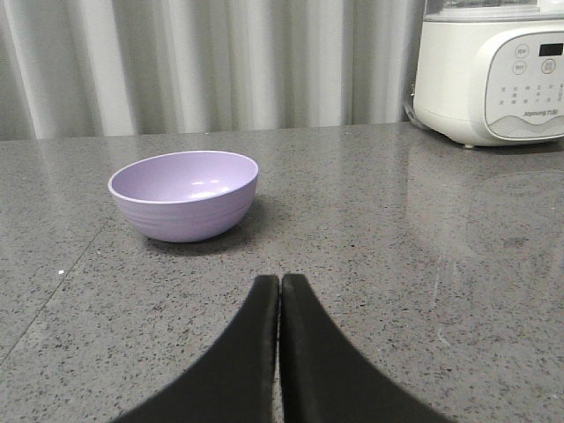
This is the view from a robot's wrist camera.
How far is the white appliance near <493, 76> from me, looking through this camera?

536mm.

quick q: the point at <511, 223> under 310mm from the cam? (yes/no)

No.

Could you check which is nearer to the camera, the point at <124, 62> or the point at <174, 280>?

The point at <174, 280>.

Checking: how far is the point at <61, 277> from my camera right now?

354mm.

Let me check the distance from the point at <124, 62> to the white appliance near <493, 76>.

550mm.

